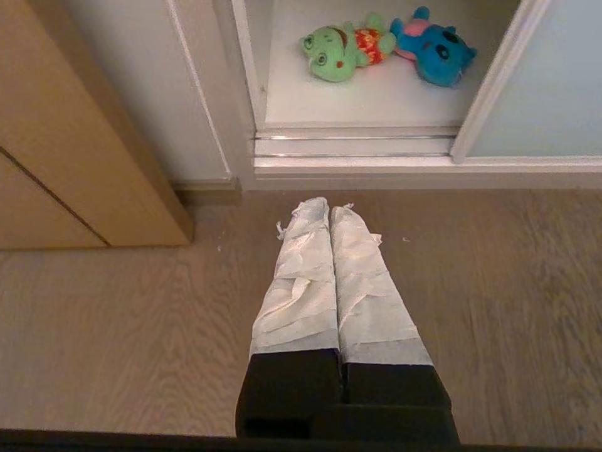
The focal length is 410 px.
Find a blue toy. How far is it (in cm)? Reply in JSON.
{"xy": [432, 44], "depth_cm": 77.0}
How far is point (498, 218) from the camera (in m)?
0.790
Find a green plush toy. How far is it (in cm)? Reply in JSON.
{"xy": [343, 49], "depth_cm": 79.0}
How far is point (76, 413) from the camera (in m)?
0.687
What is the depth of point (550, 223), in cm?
78.0
